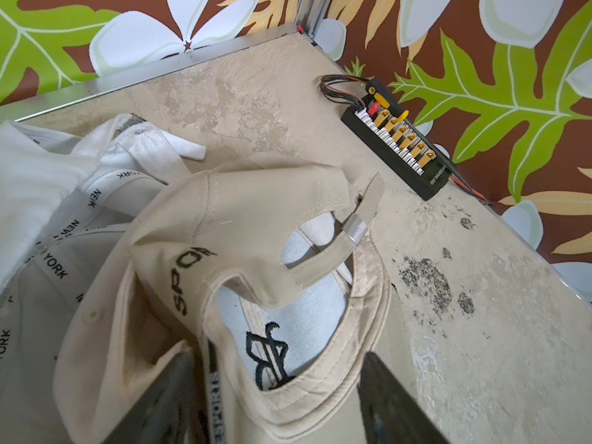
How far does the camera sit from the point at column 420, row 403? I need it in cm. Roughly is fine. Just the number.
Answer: 25
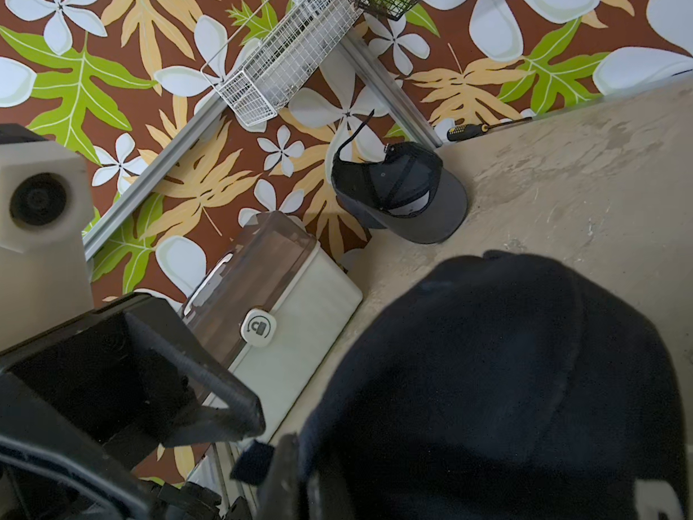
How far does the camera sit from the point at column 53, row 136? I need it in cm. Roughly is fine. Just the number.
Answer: 57
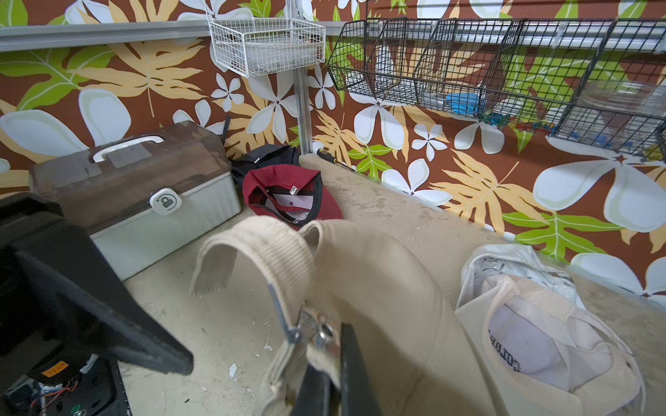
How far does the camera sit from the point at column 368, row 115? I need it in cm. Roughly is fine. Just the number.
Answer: 72
